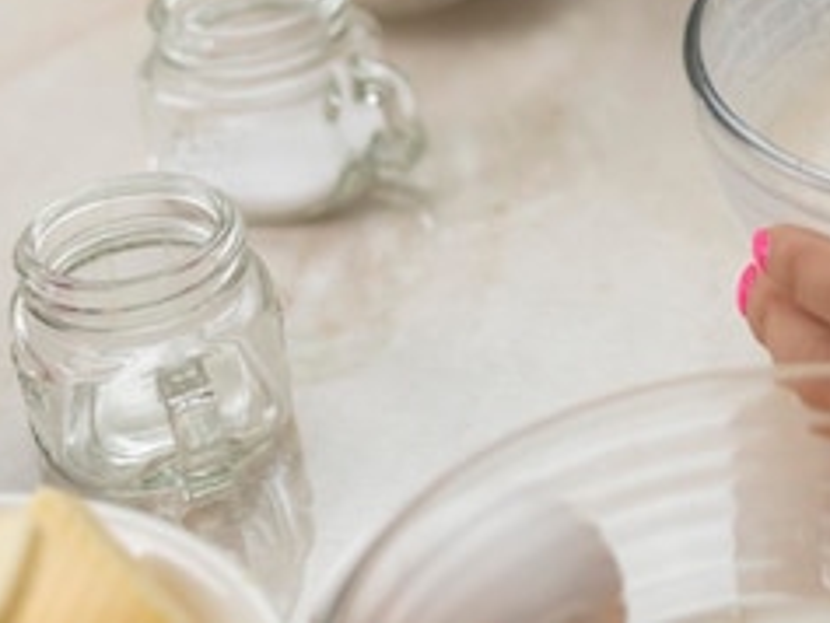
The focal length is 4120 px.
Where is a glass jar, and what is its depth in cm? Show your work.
Position in the image: (162, 365)
Opposite edges: (78, 194), (278, 600)
Size in pixels = sqrt((278 - 78)^2 + (600 - 194)^2) = 453 px
Physical size: about 9.3 cm
Distance from the camera = focal length * physical size / size in pixels = 4120 * 9.3 / 453 = 84.6 cm
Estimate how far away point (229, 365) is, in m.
0.851
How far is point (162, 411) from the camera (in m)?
0.846
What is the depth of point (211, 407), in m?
0.850
